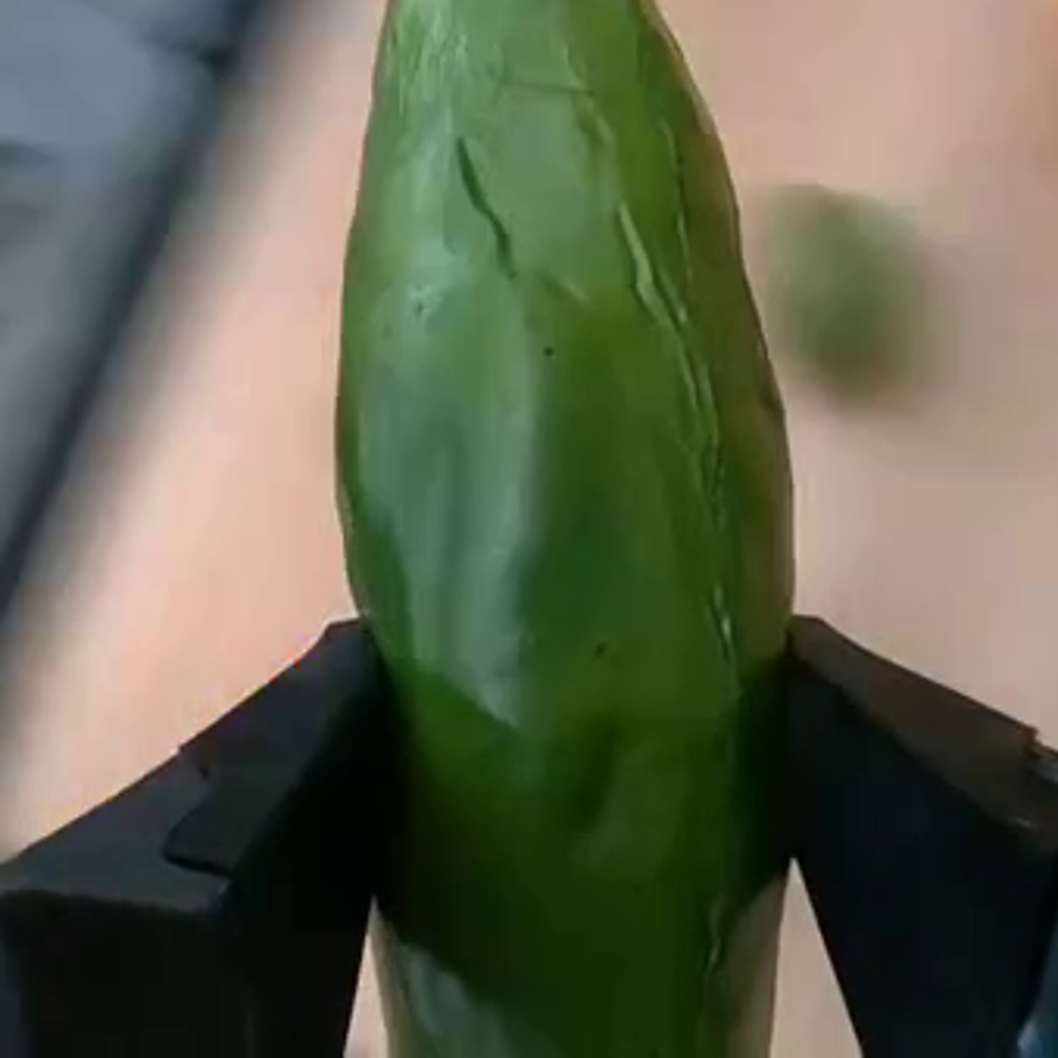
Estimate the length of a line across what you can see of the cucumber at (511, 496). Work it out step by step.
Real span ≈ 4.2 cm
Opposite edges: (341, 496), (788, 496)
Span in pixels = 788 − 341 = 447 px
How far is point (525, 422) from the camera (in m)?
0.084
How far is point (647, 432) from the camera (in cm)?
8.4
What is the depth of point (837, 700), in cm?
8.4
